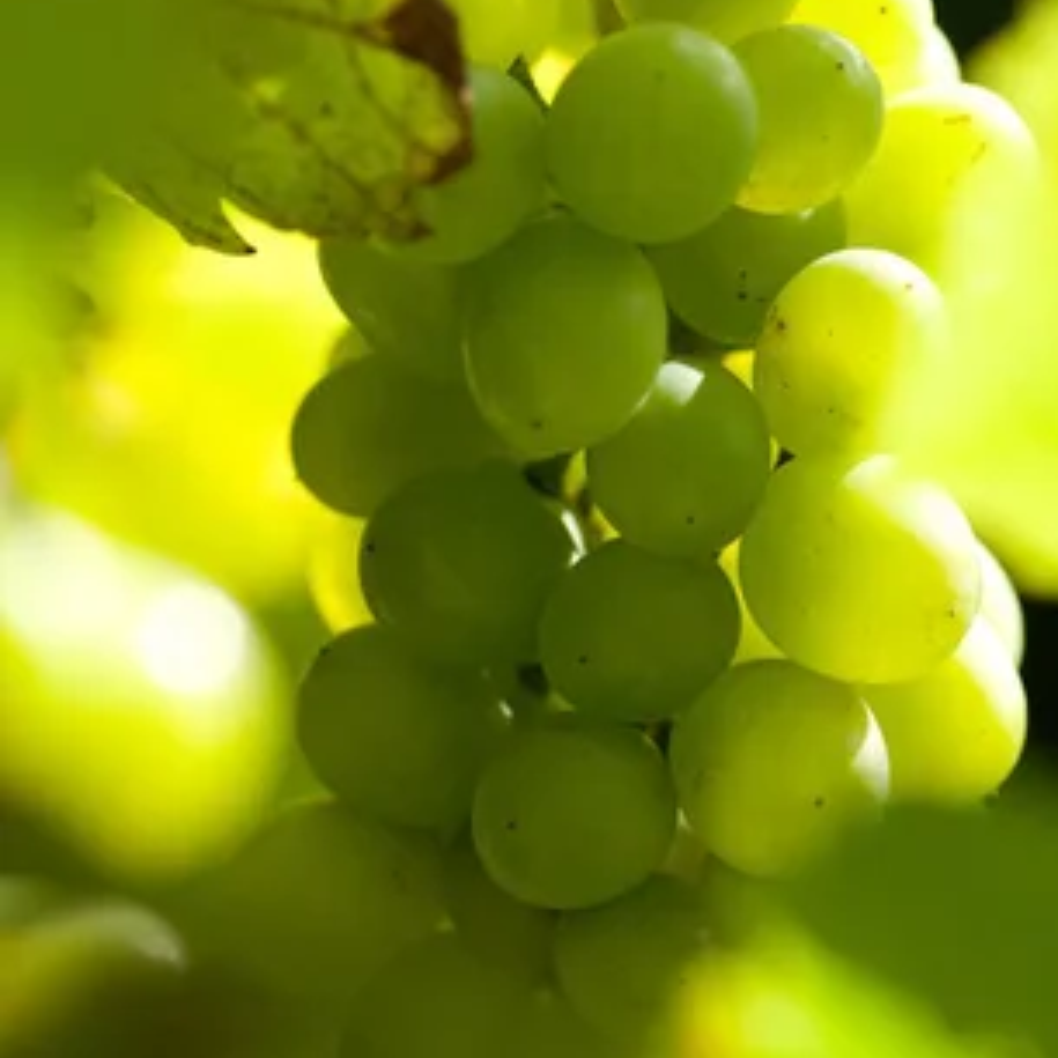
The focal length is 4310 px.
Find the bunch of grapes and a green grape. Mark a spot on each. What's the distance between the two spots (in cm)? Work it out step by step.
Bunch of grapes: at (643, 476), depth ≈ 34.3 cm
Green grape: at (459, 1042), depth ≈ 33.6 cm
Difference across the image ≈ 4.6 cm
Depth difference = 34.3 − 33.6 = 0.7 cm
Straight-line distance = √(difference across the image² + depth difference²) = √(4.6² + 0.7²) = 4.7 cm
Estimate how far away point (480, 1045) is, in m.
0.337
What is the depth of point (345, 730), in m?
0.352
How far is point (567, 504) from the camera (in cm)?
37.0
